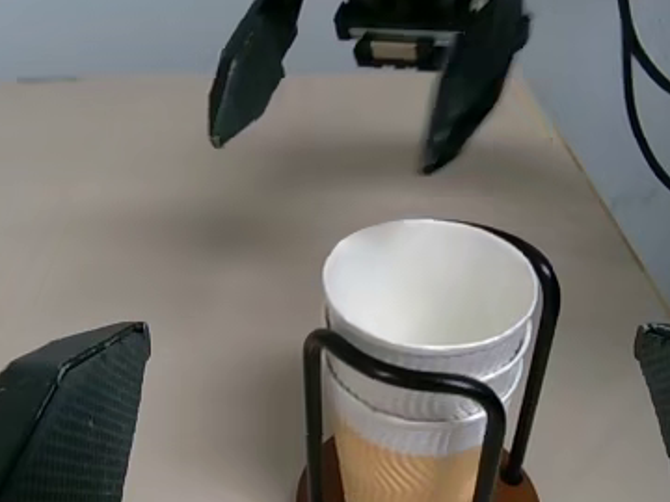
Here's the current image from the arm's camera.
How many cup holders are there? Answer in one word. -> One
The paper cups located at (412, 482) — depth? -> roughly 0.259 meters
How much distance separates the camera from point (248, 71)? -> roughly 0.270 meters
what's the real distance point (248, 71) to point (421, 198) -> roughly 0.284 meters
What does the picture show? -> A stack of white and tan paper cups stands in a black wire holder on a light table, with dark gripper fingers around it.
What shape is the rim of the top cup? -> Round
